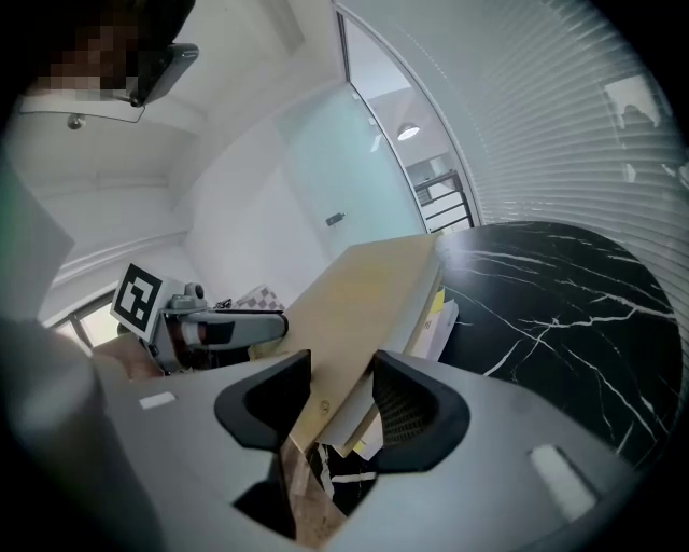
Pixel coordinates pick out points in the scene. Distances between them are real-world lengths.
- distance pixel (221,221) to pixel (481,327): 2.35 m.
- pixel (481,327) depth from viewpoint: 0.19 m.
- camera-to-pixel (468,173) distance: 0.58 m.
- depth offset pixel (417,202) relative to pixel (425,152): -0.50 m.
